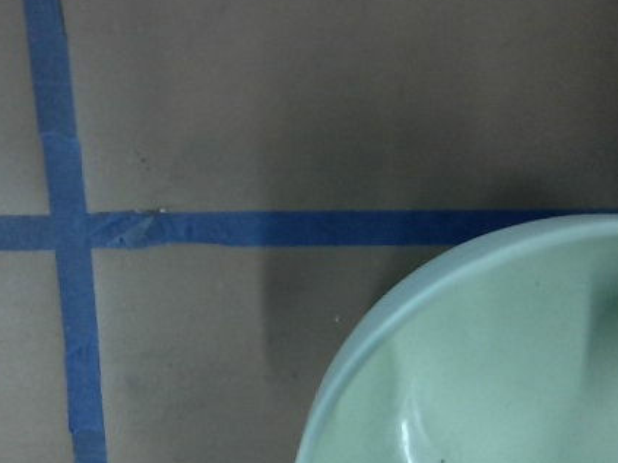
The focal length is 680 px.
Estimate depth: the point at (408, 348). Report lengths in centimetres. 19 cm
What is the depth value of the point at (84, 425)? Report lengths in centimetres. 20 cm
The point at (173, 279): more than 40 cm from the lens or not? Nope
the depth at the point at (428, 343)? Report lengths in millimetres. 193 mm
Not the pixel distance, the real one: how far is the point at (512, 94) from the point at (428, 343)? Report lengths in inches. 3 in
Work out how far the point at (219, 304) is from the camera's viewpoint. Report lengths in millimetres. 192 mm
